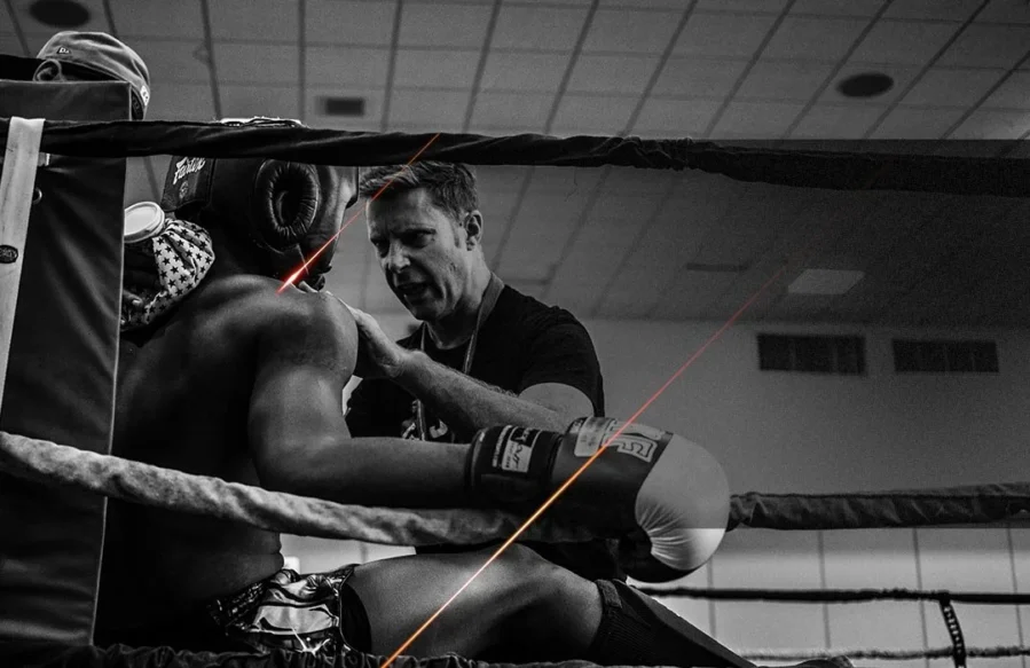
the boxing glove at (613, 488) - width (m)	0.13
estimated depth of the baseball cap at (102, 61) (m)	2.48
the boxing glove at (613, 488) maximum length (m)	0.29
